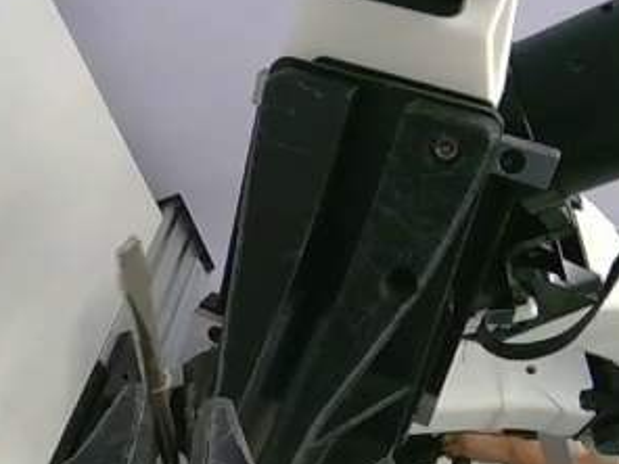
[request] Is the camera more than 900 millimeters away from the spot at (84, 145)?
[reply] No
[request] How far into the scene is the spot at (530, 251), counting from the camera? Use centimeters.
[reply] 33.8 centimeters
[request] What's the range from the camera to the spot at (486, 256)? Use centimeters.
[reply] 23.6 centimeters
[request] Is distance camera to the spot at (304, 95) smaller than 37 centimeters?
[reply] Yes
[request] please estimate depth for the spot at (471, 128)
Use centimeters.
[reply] 20.3 centimeters
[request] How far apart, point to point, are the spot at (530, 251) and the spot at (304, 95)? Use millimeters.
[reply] 162 millimeters
